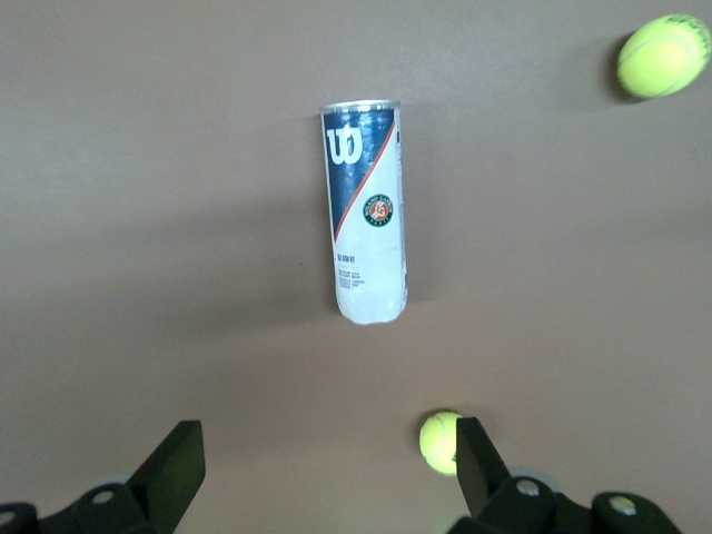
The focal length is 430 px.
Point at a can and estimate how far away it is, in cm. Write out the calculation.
Pixel: (362, 128)
Edges: (359, 100), (376, 322)
Apparent size = √((376 - 359)² + (322 - 100)²) = 223 px
Physical size ≈ 20.6 cm
Distance = focal length · physical size / apparent size = 430 · 20.6 / 223 = 39.7 cm
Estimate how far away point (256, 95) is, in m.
0.423
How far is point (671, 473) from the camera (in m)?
0.558
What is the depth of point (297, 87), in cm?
42.1
